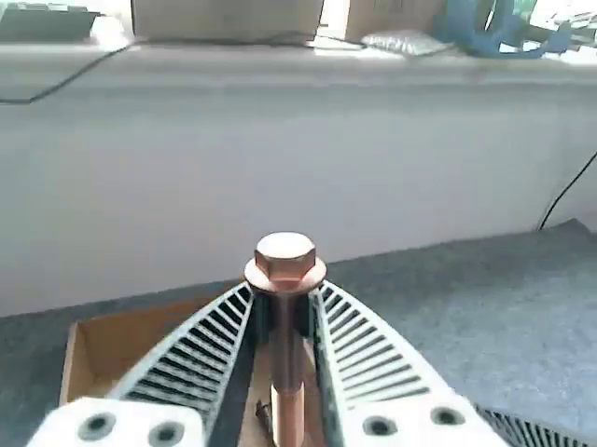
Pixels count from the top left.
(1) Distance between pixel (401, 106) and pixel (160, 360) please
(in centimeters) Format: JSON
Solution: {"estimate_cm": 45.5}
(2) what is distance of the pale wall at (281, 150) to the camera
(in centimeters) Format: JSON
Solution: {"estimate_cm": 46.2}
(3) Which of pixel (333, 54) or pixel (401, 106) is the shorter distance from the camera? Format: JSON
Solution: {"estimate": "pixel (333, 54)"}
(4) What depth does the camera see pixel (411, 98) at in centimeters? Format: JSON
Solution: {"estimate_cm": 48.6}
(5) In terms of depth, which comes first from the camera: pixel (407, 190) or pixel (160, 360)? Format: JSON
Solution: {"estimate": "pixel (160, 360)"}
